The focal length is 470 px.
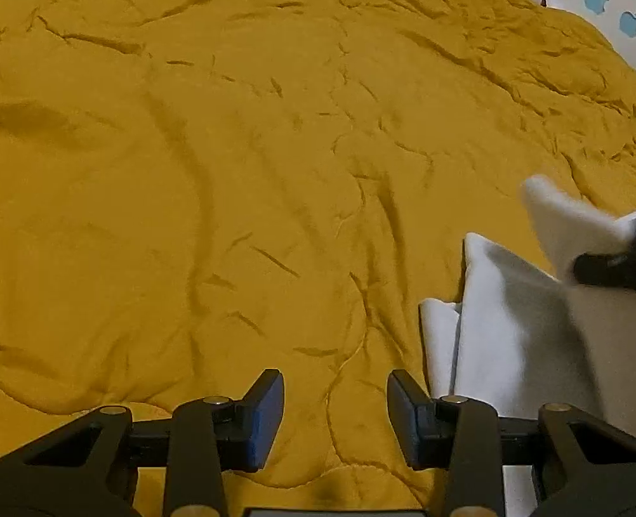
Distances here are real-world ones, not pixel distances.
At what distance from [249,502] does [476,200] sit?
330 millimetres

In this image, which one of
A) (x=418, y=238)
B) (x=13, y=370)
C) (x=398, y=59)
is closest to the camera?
(x=13, y=370)

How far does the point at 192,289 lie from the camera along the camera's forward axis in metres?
0.227

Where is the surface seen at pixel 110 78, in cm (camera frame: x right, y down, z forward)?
(-16.7, -14.5, 33.7)

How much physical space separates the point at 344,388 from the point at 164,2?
51.5 cm

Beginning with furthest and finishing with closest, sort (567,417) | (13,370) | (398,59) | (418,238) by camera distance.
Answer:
(398,59)
(418,238)
(13,370)
(567,417)

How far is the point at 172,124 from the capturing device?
31.8 centimetres

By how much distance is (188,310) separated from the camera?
0.218m

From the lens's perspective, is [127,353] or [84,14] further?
[84,14]

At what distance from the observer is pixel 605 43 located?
3.894 feet

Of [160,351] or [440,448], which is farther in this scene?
[160,351]

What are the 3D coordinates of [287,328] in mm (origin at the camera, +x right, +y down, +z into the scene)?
(-15, 34, 233)

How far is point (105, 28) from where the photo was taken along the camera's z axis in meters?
0.404

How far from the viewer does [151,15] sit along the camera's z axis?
472 millimetres

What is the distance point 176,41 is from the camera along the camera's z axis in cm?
43.7

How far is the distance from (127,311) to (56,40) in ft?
1.016

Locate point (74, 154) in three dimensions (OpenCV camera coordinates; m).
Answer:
(-0.153, -0.066, 0.265)

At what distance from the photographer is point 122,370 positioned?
183 millimetres

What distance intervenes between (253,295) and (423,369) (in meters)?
0.099

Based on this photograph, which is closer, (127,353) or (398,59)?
(127,353)

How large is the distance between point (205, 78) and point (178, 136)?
109 millimetres

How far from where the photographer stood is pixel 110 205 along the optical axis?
9.67 inches

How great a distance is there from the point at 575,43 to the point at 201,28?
111.8 centimetres
